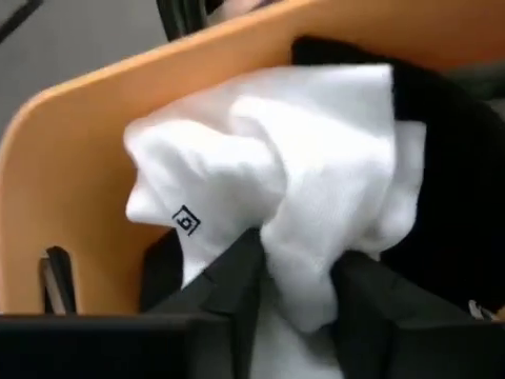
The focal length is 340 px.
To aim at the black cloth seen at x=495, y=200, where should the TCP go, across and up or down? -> 6.5 centimeters right, then 1.7 centimeters up
